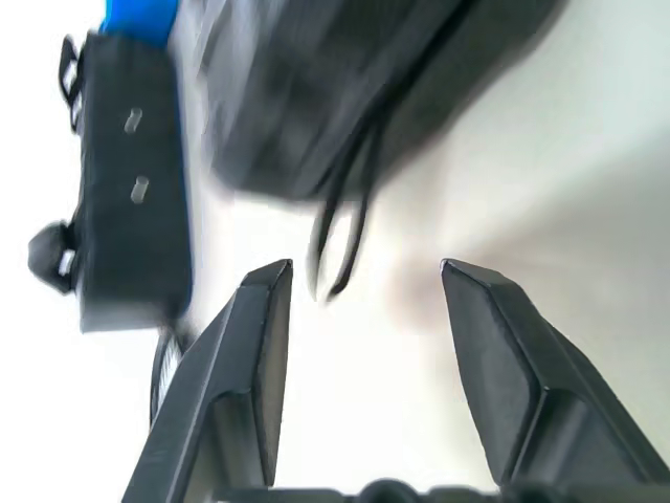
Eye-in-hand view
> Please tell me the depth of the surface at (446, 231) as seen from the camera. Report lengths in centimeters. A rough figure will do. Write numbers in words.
Twelve centimetres.
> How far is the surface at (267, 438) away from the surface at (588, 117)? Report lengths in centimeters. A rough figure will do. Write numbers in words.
Ten centimetres.
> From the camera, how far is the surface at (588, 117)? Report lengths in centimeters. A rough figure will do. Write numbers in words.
Nine centimetres.
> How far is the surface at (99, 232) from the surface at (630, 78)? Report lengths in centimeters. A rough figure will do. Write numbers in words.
Forty-one centimetres.
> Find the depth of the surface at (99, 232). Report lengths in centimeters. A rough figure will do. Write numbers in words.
Thirty-eight centimetres.
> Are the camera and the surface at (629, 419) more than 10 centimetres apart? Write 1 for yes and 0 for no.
0
